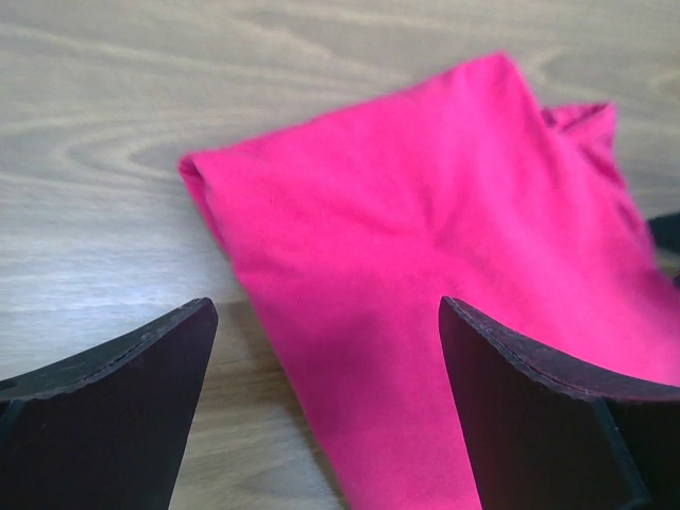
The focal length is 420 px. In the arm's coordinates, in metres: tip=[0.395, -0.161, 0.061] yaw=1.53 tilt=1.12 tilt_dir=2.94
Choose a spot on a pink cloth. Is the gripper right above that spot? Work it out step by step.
Pink cloth: pixel (353, 217)
Going straight down, the gripper lands at: (312, 310)
Gap right in the image ≈ 0.018 m
Gap up in the image ≈ 0.041 m
Image right, in the arm's axes = (cos(yaw), sin(yaw)) = (cos(1.53), sin(1.53)) = (0.041, 0.999)
Image up, in the arm's axes = (-sin(yaw), cos(yaw)) = (-0.999, 0.041)
Move = gap right × image right + gap up × image up = 0.018 × (0.041, 0.999) + 0.041 × (-0.999, 0.041) = (-0.040, 0.020) m
Target = tip + move = (0.395, -0.161) + (-0.040, 0.020) = (0.355, -0.141) m
Length of the move = √((-0.040)² + 0.020²) = 0.045 m
Lined up (within 0.02 m)? 0.045 ≥ 0.02, so no
